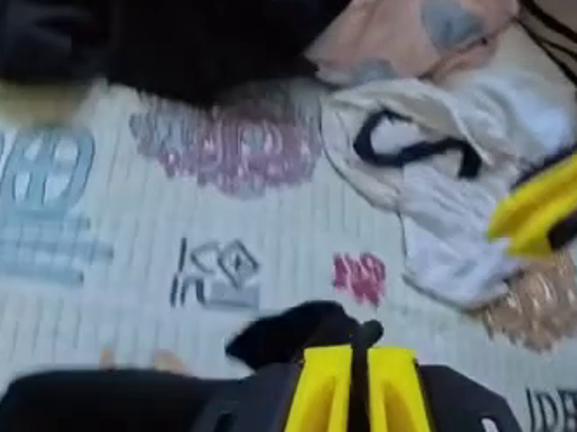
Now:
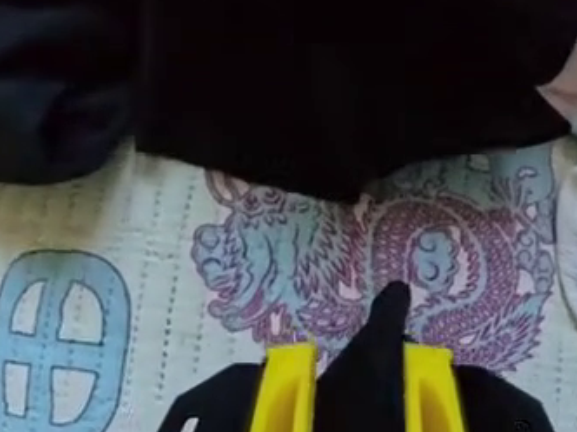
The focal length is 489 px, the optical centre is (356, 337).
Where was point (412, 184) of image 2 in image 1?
[239, 98]
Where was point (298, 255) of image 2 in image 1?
[183, 129]
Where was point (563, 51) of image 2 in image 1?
[312, 37]
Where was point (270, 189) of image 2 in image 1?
[169, 99]
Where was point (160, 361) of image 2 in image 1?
[109, 171]
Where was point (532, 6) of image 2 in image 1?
[295, 11]
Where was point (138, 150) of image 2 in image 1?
[105, 78]
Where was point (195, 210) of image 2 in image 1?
[131, 107]
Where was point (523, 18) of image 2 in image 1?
[292, 17]
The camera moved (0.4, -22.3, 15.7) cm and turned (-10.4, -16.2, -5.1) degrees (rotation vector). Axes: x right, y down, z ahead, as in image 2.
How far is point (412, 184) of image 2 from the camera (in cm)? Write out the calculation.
In image 1: (239, 98)
Lens distortion: too large to triangulate
Depth ≈ 23.0 cm
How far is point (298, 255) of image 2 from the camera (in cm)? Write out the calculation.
In image 1: (183, 129)
Lens distortion: too large to triangulate
Depth ≈ 21.9 cm
